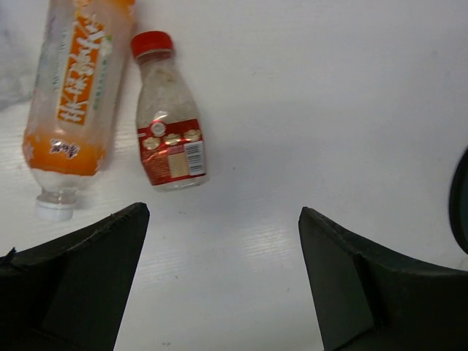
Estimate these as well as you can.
Left or right of the gripper: the bottle located at <88, 32>?

left

How far must the end effector move forward until its tips are level with the bottle located at <88, 32>? No need to be exact.

14 centimetres

